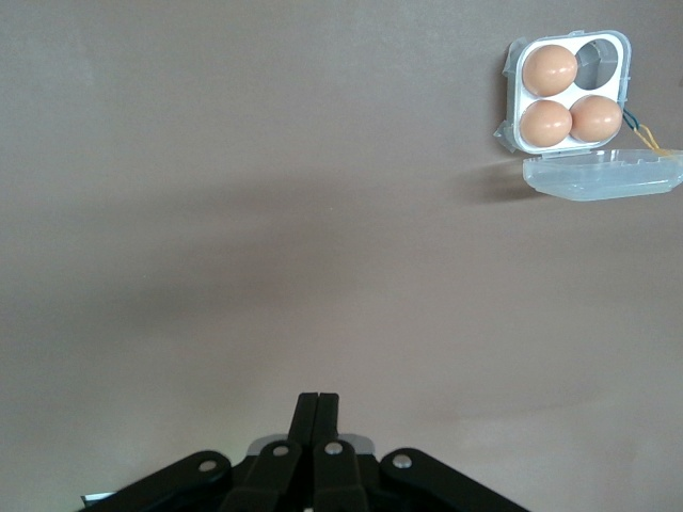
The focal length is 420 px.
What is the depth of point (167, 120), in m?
0.39
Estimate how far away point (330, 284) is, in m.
0.47
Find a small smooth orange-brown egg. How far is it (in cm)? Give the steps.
Pixel: (551, 66)
Edge pixels: (549, 45), (549, 95)
Size in pixels = 95 - 45 = 50 px
True size ≈ 4.1 cm
Distance from the camera = focal length * true size / size in pixels = 420 * 4.1 / 50 = 34.4 cm
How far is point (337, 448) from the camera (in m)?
0.12
